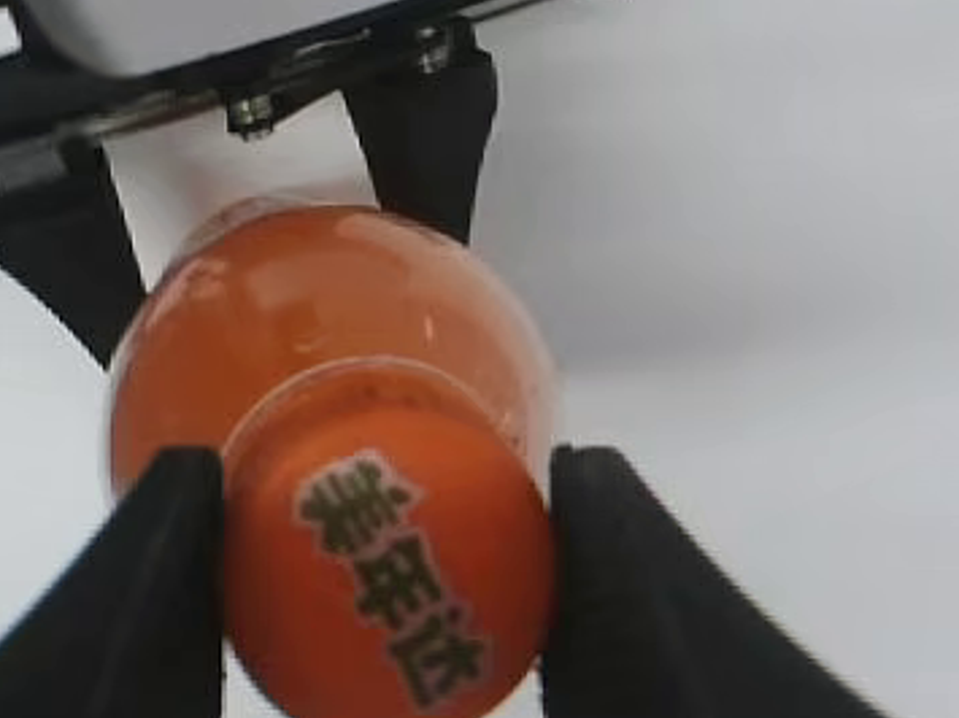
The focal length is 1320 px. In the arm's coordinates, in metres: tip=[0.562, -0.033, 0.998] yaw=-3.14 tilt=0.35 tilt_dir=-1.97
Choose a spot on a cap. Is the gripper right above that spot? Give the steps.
Cap: pixel (390, 595)
Going straight down, the gripper lands at: (390, 554)
Gap right in the picture ≈ -0.002 m
Gap up in the picture ≈ 0.001 m
Picture right, in the arm's axes = (cos(yaw), sin(yaw)) = (cos(-3.14), sin(-3.14)) = (-1.000, -0.002)
Picture up, in the arm's axes = (-sin(yaw), cos(yaw)) = (0.002, -1.000)
Move = gap right × picture right + gap up × picture up = -0.002 × (-1.000, -0.002) + 0.001 × (0.002, -1.000) = (0.002, -0.001) m
Goal = tip + move = (0.562, -0.033) + (0.002, -0.001) = (0.564, -0.034) m
Length of the move = √(0.002² + (-0.001)²) = 0.002 m
Lined up (within 0.02 m)? 0.002 < 0.02, so yes
